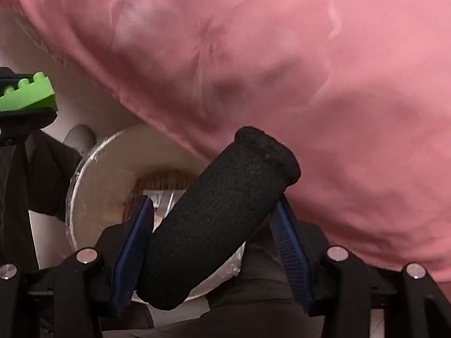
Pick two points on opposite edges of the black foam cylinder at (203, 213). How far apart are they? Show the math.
Physical span ≈ 3.0 cm
Edge pixels: (182, 195), (240, 245)
Span in pixels = √((240 − 182)² + (245 − 195)²) = 77 px
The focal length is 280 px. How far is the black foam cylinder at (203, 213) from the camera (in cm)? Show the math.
Depth = focal length × physical span ÷ span in pixels = 280 × 3.0 ÷ 77 = 10.9 cm
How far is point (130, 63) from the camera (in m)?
0.204
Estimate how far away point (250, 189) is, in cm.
10.2
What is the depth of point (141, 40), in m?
0.183
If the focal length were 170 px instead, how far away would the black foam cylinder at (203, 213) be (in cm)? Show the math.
Depth = focal length × physical span ÷ span in pixels = 170 × 3.0 ÷ 77 = 6.6 cm
